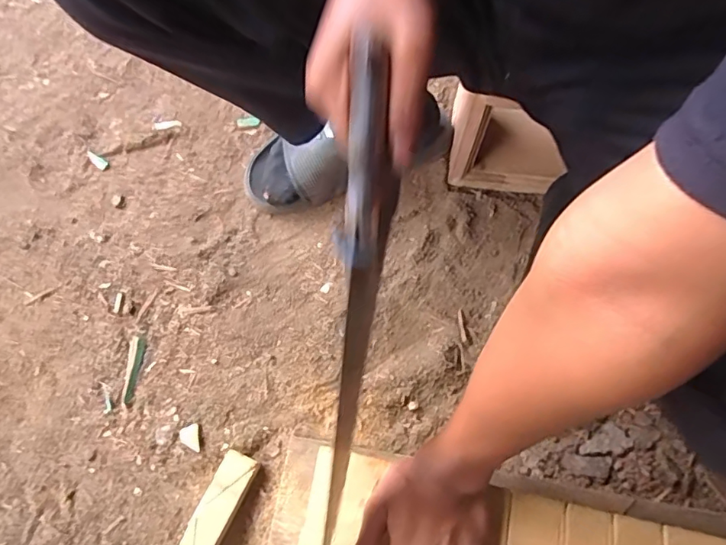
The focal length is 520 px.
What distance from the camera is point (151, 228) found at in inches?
25.03

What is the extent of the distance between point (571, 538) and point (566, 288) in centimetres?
29.5

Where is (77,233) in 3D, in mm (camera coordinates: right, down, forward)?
(-352, -45, 625)

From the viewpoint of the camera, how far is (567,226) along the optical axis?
207mm

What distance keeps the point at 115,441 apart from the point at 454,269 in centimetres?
42.5

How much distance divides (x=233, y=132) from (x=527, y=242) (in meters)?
0.410

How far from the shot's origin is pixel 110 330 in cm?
56.4

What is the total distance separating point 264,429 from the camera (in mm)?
516

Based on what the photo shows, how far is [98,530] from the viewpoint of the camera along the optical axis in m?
0.463

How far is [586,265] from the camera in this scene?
0.627 ft

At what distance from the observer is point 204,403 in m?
0.525

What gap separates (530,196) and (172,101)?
49.6 cm

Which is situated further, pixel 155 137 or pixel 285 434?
pixel 155 137

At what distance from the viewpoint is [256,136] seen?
70.8 centimetres

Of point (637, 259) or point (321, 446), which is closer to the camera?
point (637, 259)

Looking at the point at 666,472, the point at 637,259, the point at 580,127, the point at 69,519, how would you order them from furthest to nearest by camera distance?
1. the point at 666,472
2. the point at 69,519
3. the point at 580,127
4. the point at 637,259

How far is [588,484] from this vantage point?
52.1 centimetres

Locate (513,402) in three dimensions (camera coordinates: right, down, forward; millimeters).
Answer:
(73, 65, 252)

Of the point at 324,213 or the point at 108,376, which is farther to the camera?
the point at 324,213

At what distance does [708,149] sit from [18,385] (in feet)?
2.056

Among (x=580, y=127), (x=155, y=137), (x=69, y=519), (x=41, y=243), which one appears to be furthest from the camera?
(x=155, y=137)

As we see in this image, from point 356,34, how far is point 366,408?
374 mm

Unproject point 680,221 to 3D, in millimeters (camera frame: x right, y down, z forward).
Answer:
(91, -14, 158)
